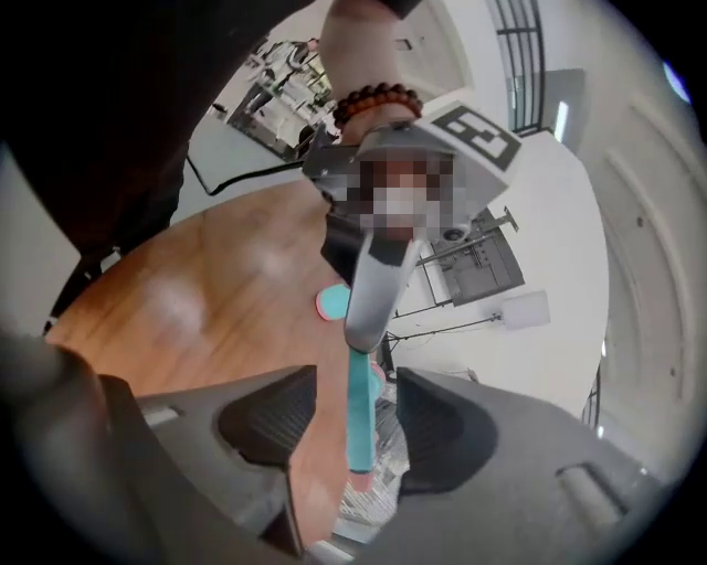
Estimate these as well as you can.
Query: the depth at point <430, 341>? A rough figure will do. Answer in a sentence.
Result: The depth is 1.5 meters.
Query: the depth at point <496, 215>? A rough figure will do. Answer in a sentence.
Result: The depth is 1.3 meters.
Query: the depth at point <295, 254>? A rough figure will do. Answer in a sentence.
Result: The depth is 0.4 meters.
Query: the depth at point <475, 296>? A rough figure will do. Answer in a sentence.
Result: The depth is 1.3 meters.
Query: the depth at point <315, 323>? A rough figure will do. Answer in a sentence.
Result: The depth is 0.4 meters.
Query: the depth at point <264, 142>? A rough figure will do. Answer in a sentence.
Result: The depth is 1.4 meters.
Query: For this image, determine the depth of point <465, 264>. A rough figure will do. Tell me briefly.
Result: 1.3 meters, roughly.
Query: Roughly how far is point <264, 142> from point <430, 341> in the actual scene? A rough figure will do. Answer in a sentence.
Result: It's about 2.7 meters.
